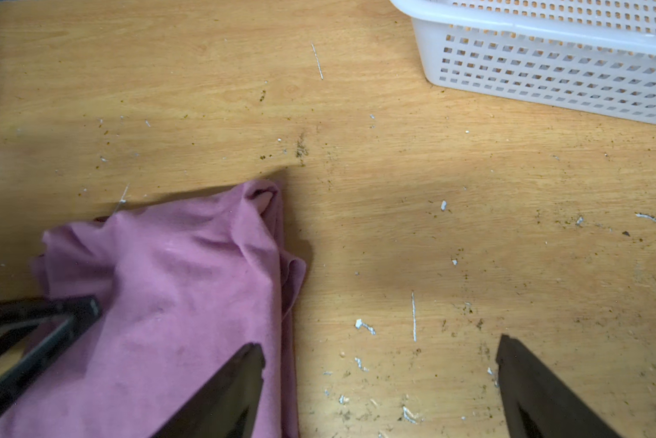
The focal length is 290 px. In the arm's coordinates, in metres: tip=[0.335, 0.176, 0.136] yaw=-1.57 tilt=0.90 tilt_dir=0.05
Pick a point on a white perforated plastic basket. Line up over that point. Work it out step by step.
White perforated plastic basket: at (645, 39)
Spot straight below the gripper: (382, 346)
Error right in the picture ≈ 0.156 m
Error up in the picture ≈ 0.153 m
Picture right, in the arm's axes = (cos(yaw), sin(yaw)) = (cos(-1.57), sin(-1.57)) = (0.001, -1.000)
Picture up, in the arm's axes = (-sin(yaw), cos(yaw)) = (1.000, 0.001)
Move = error right × picture right + error up × picture up = 0.156 × (0.001, -1.000) + 0.153 × (1.000, 0.001) = (0.153, -0.156) m
Target = tip + move = (0.335, 0.176) + (0.153, -0.156) = (0.488, 0.020) m
Distance to move = √(0.153² + (-0.156)²) = 0.219 m
Lined up already (within 0.02 m)? 0.219 ≥ 0.02, so no
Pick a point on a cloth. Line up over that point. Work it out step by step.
Cloth: at (191, 276)
Spot straight below the gripper: (382, 346)
Error right in the picture ≈ -0.139 m
Error up in the picture ≈ 0.042 m
Picture right, in the arm's axes = (cos(yaw), sin(yaw)) = (cos(-1.57), sin(-1.57)) = (0.001, -1.000)
Picture up, in the arm's axes = (-sin(yaw), cos(yaw)) = (1.000, 0.001)
Move = error right × picture right + error up × picture up = -0.139 × (0.001, -1.000) + 0.042 × (1.000, 0.001) = (0.042, 0.139) m
Target = tip + move = (0.335, 0.176) + (0.042, 0.139) = (0.377, 0.315) m
Distance to move = √(0.042² + 0.139²) = 0.145 m
Lined up already (within 0.02 m)? 0.145 ≥ 0.02, so no
